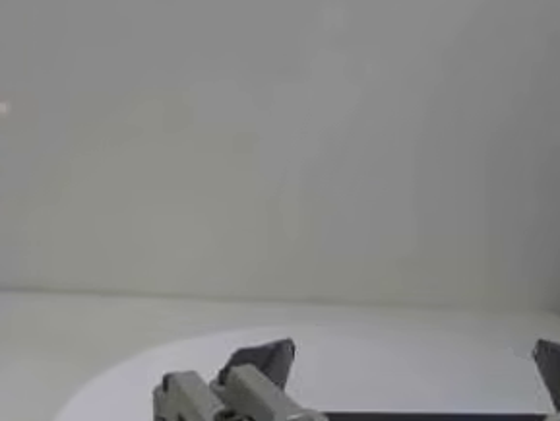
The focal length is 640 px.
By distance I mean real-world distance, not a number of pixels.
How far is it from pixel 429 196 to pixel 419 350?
0.221 m

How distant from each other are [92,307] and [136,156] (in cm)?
16.0

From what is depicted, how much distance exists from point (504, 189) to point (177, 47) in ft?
1.255

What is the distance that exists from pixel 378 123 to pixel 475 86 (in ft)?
0.373

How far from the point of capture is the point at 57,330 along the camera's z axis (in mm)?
604

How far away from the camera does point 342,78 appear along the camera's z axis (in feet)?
2.239

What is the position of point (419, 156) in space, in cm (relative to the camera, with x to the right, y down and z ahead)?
(15.3, -5.9, 68.9)

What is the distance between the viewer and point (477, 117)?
68.0 cm

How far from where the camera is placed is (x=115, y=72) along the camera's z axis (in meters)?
0.699

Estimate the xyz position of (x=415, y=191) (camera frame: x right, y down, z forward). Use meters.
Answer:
(0.150, -0.021, 0.694)

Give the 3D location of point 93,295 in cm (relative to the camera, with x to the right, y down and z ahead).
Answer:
(-19.2, 9.0, 72.1)

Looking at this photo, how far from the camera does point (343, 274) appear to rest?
2.333 ft

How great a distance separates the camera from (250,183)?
0.704 m

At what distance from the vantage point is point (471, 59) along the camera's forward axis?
67.2 centimetres

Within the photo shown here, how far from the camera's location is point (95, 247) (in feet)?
2.371

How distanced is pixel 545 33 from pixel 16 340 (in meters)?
0.593

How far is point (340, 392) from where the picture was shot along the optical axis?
17.43 inches

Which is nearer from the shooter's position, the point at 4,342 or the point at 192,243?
the point at 4,342

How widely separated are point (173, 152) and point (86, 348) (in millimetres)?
233

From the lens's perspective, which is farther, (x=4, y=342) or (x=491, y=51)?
(x=491, y=51)
